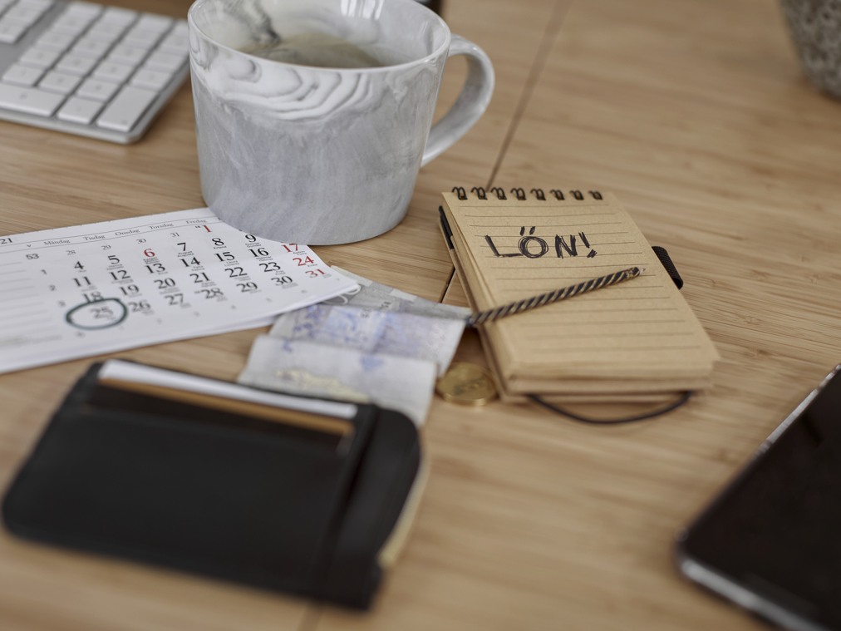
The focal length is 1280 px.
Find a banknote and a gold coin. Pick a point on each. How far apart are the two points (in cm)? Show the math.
Banknote: pixel (341, 375), depth ≈ 44.5 cm
Gold coin: pixel (467, 384), depth ≈ 45.4 cm
Offset across the image ≈ 4.4 cm
Depth offset = 45.4 − 44.5 = 0.9 cm
Total distance = √(offset across the image² + depth offset²) = √(4.4² + 0.9²) = 4.5 cm
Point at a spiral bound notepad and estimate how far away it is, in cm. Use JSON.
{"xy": [582, 326], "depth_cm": 46.1}
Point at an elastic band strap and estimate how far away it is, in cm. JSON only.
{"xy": [612, 420], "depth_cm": 44.9}
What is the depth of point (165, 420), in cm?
40.3
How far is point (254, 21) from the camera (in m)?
0.51
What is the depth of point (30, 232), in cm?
49.6
